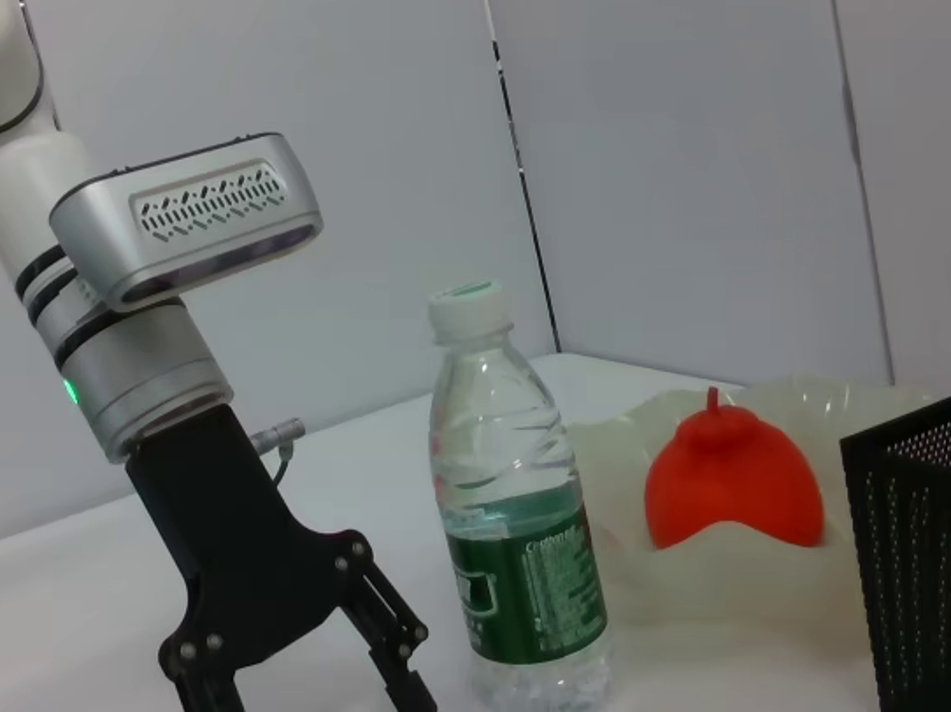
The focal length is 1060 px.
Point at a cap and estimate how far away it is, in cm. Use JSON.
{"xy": [472, 309], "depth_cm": 41.5}
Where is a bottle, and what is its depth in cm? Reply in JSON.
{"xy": [504, 467], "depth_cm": 41.6}
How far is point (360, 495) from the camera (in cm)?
75.9
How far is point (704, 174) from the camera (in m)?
0.788
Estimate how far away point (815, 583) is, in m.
0.447
